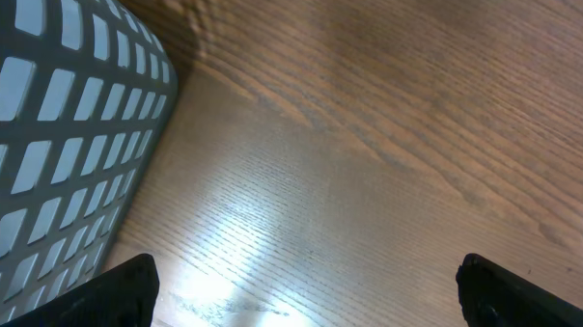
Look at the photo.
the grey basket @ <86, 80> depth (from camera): 0.153 meters
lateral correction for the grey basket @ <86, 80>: Left
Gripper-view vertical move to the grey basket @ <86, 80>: Up
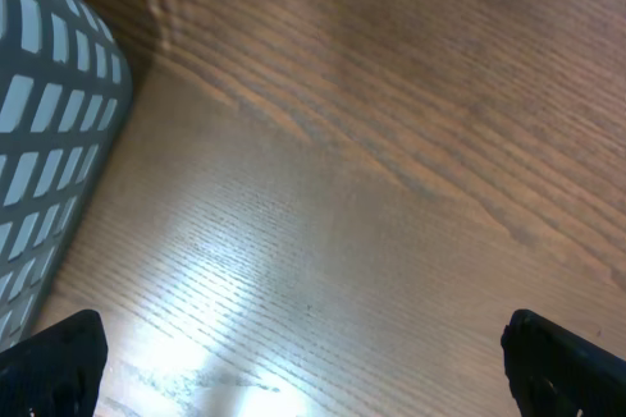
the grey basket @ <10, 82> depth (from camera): 0.154 meters
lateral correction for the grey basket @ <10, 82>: Left
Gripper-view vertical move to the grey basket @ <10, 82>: Up
